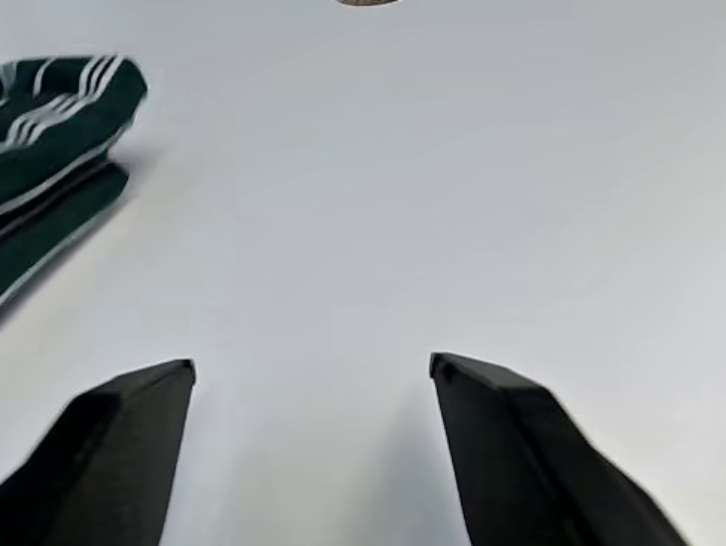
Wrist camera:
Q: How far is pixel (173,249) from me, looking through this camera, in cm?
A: Pixel (173,249) appears at a camera distance of 16.5 centimeters.
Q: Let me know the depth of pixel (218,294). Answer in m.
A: The depth of pixel (218,294) is 0.148 meters.
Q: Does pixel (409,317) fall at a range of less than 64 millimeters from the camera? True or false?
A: false
